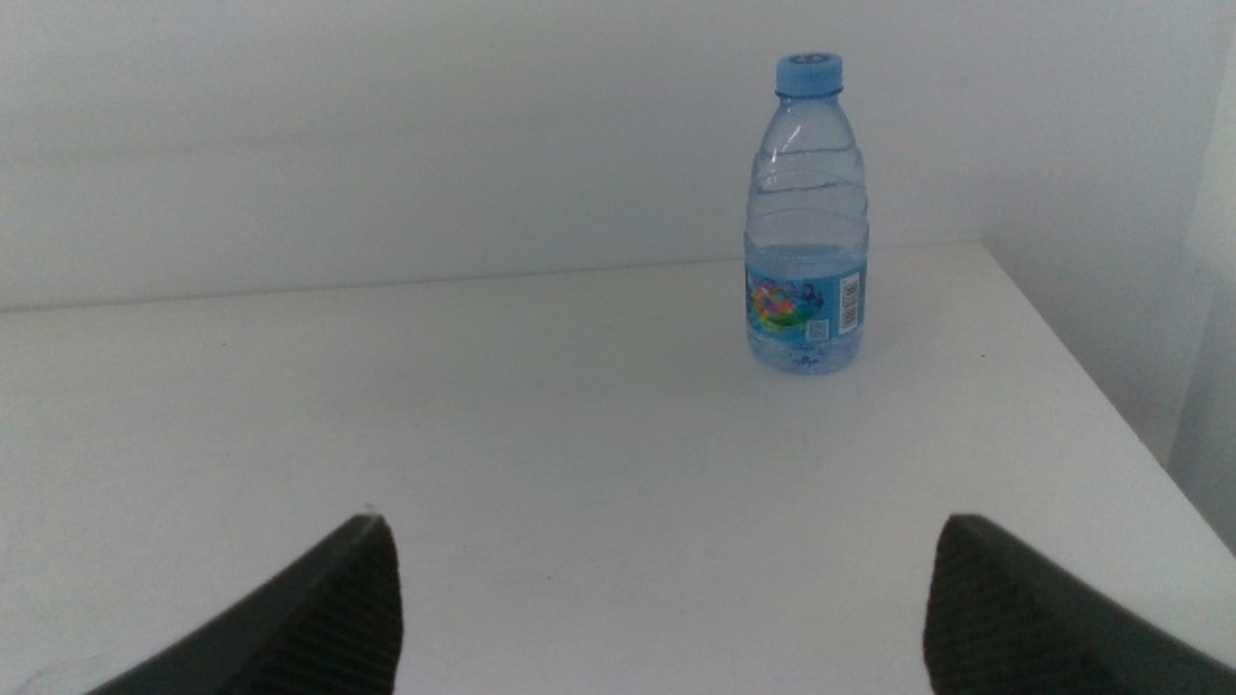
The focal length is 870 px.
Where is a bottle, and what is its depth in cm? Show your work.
Position in the image: (804, 240)
Endpoints: (806, 55), (806, 371)
Span in pixels = 371 - 55 = 316 px
True span ≈ 16.5 cm
Depth = focal length · true span / span in pixels = 870 · 16.5 / 316 = 45.4 cm
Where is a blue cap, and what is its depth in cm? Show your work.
Position in the image: (808, 70)
Endpoints: (777, 75), (841, 75)
Span in pixels = 841 - 777 = 64 px
True span ≈ 3.1 cm
Depth = focal length · true span / span in pixels = 870 · 3.1 / 64 = 42.1 cm
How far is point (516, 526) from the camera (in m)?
0.395
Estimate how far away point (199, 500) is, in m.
0.434
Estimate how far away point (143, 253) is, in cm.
65.4
